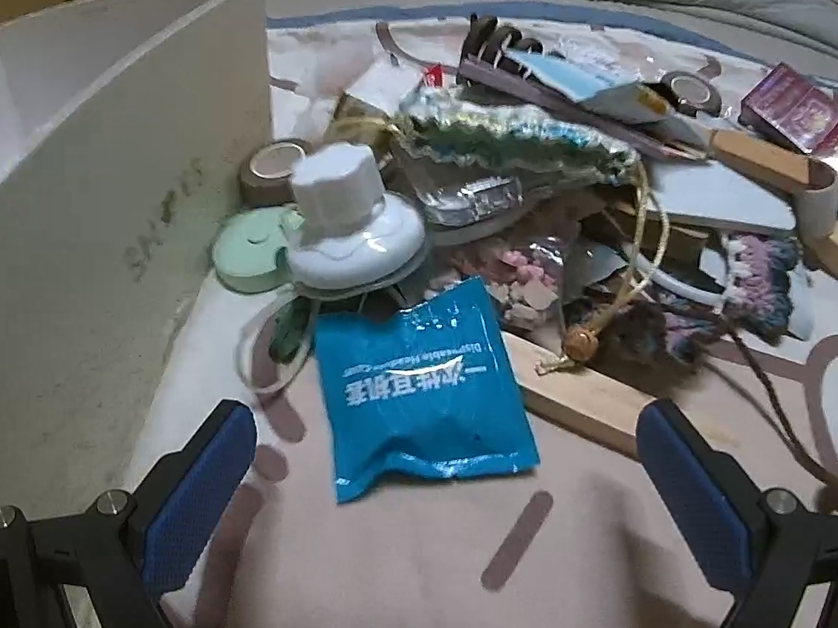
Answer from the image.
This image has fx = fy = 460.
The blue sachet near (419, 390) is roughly 6 centimeters across.
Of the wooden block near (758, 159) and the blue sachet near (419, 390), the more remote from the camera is the wooden block.
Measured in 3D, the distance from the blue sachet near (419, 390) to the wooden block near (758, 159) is 19 centimeters.
